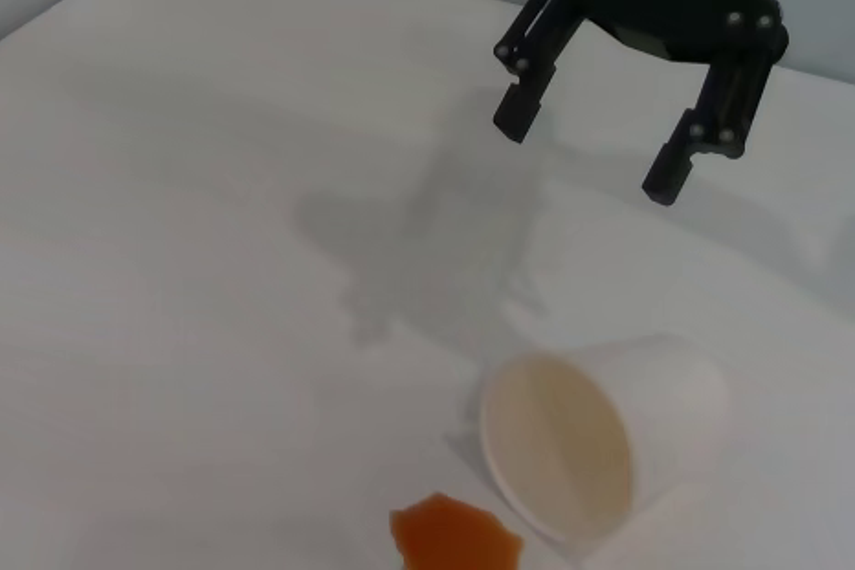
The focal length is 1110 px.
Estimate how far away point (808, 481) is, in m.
0.47
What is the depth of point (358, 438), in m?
0.46
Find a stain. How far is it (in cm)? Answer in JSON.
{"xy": [454, 539], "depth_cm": 42.0}
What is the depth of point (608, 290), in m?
0.57
